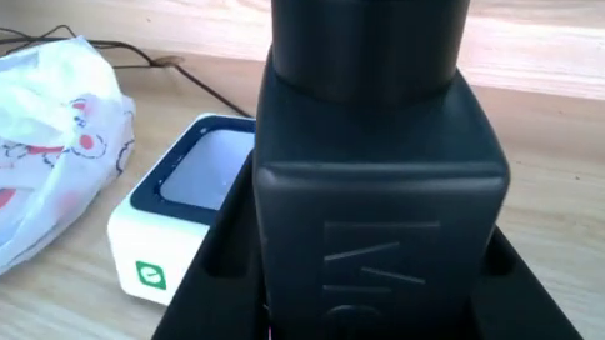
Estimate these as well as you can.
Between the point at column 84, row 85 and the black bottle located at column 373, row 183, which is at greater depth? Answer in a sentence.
Of the pair the point at column 84, row 85 and the black bottle located at column 373, row 183, the one farther out is the point at column 84, row 85.

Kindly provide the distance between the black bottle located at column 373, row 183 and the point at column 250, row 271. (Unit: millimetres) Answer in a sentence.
The straight-line distance between the black bottle located at column 373, row 183 and the point at column 250, row 271 is 36 millimetres.

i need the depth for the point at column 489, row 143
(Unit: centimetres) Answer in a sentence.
The point at column 489, row 143 is at a depth of 6.1 centimetres.

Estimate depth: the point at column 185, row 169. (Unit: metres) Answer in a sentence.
The estimated depth of the point at column 185, row 169 from the camera is 0.257 metres.

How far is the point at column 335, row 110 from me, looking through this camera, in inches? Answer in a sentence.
The point at column 335, row 110 has a depth from the camera of 2.6 inches.

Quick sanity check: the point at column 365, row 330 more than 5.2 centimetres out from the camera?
yep

